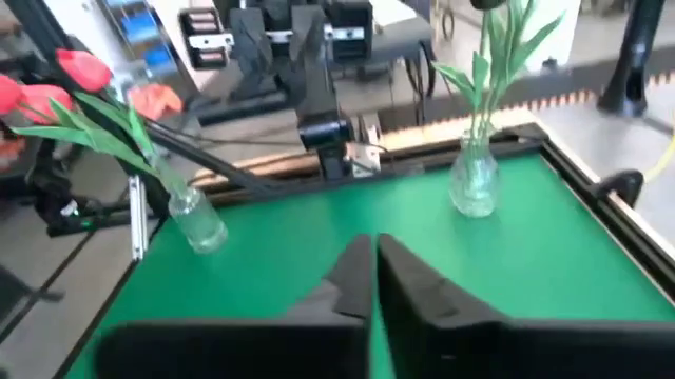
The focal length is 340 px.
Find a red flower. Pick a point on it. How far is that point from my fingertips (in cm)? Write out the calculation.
Where the fingertips would meet: at (374, 249), depth: about 10.9 cm
Red flower: at (88, 70), depth: about 37.3 cm
Forward = object depth - fingertip depth = 37.3 - 10.9 = 26.4 cm
Right of the fingertips: about -29.2 cm
Down from the fingertips: about -15.4 cm
Straight-line distance = sqrt(forward^2 + right^2 + down^2) = sqrt(26.4^2 + (-29.2)^2 + (-15.4)^2) = 42.3 cm
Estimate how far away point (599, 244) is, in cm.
42.0
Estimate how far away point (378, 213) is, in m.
0.56
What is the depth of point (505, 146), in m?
0.61
